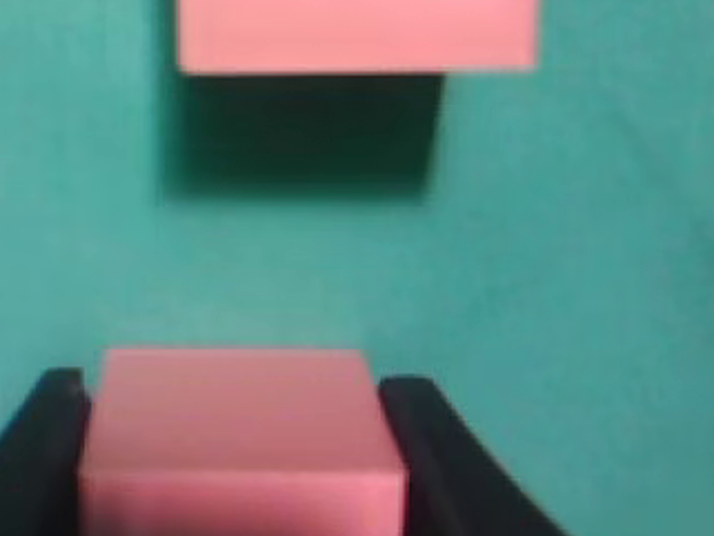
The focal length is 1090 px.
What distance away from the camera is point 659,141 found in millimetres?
128

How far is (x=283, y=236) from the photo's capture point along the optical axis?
125mm

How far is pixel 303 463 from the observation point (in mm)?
101

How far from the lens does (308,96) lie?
12.0cm

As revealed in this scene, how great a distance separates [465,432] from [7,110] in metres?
0.059

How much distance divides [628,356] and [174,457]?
6.1 centimetres

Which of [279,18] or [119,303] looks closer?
[279,18]

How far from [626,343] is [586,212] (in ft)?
0.057

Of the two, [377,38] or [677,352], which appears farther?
[677,352]

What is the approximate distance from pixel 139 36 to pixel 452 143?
37 mm

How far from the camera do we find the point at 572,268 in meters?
0.132

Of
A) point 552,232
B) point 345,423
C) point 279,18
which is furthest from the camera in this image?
point 552,232

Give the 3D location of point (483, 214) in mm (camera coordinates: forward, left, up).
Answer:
(128, -14, 6)

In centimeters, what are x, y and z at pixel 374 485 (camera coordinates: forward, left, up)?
(10.0, -0.1, -1.9)

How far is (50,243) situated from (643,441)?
0.075 metres

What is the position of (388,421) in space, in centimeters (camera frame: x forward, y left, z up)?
(11.1, -0.3, -1.5)

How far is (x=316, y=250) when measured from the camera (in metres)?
0.127

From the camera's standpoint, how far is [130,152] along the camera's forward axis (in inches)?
4.70

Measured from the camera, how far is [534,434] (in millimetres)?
139

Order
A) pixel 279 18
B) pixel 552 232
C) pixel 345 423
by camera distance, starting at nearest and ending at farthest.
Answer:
pixel 279 18
pixel 345 423
pixel 552 232

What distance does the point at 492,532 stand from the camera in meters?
0.090

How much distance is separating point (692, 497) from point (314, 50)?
0.084m

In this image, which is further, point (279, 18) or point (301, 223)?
point (301, 223)
